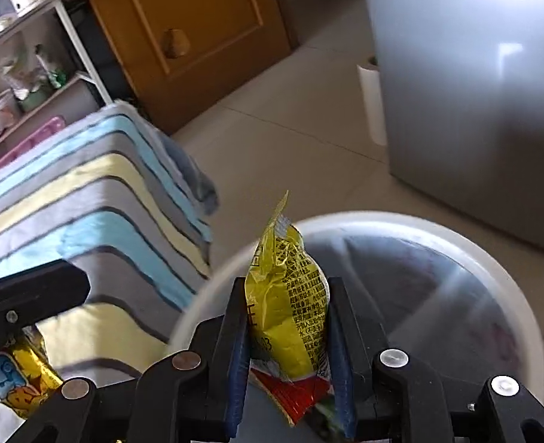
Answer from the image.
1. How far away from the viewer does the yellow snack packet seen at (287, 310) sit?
Depth: 9.5 cm.
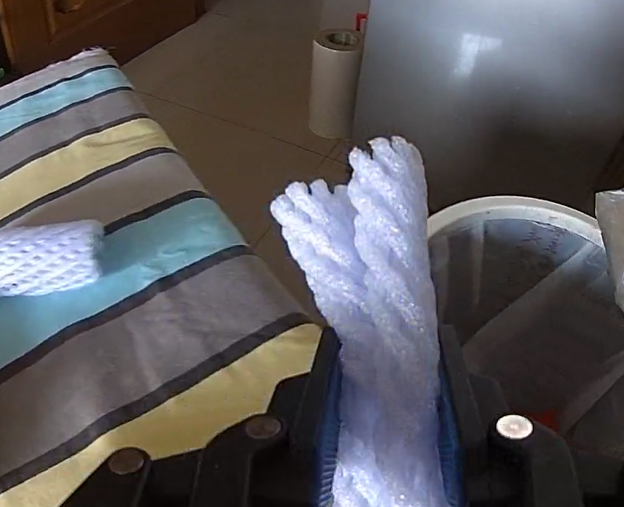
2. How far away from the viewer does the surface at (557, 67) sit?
Depth: 57.4 cm.
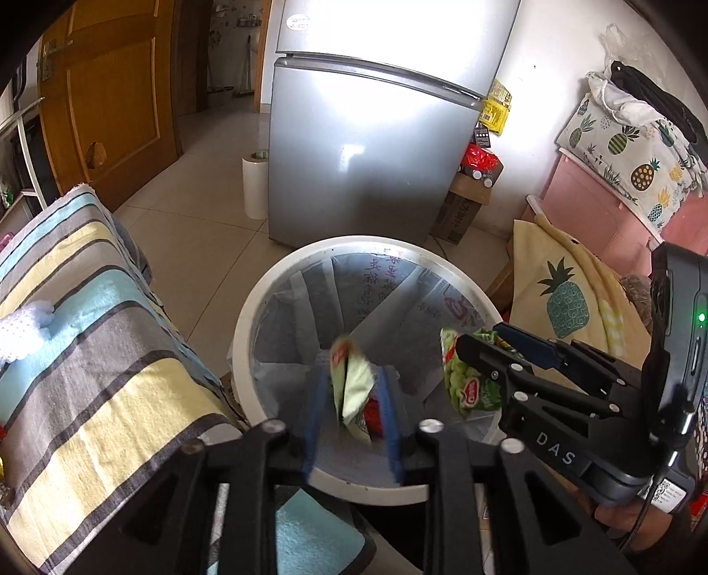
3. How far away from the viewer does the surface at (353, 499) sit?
Depth: 13.3 cm.
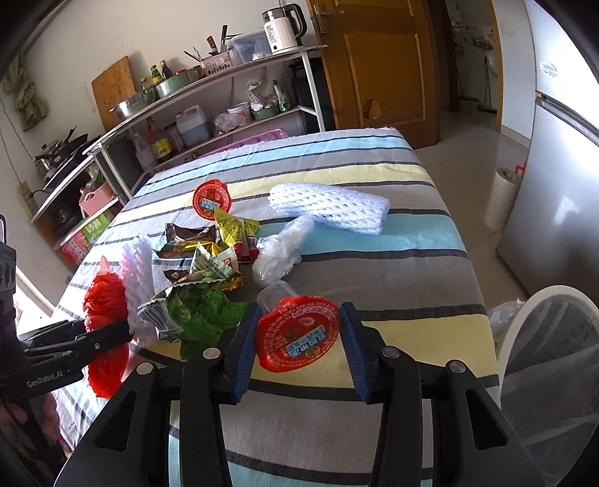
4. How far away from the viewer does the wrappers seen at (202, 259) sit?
Depth: 15.3 cm.
